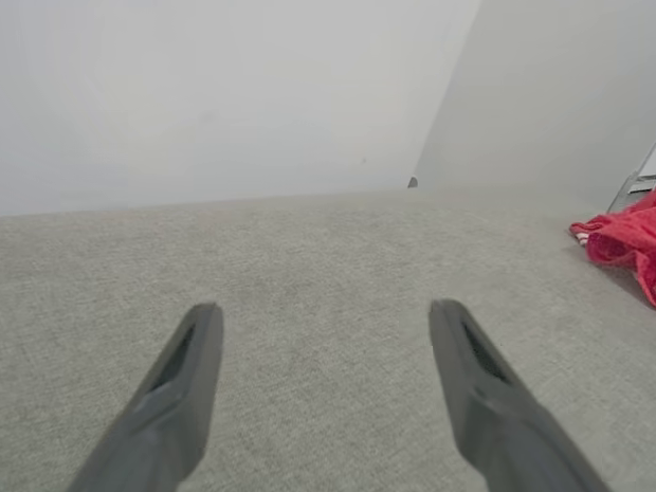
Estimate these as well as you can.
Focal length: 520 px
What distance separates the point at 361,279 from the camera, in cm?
I'd say 25.8 centimetres.
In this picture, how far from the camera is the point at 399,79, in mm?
634 millimetres.
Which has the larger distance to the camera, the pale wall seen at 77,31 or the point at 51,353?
The pale wall seen at 77,31 sits farther back.
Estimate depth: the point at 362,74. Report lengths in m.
It's about 0.591 metres away.
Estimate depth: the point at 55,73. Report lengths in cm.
It's about 39.4 centimetres away.
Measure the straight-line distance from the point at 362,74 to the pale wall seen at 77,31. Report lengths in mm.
307 millimetres
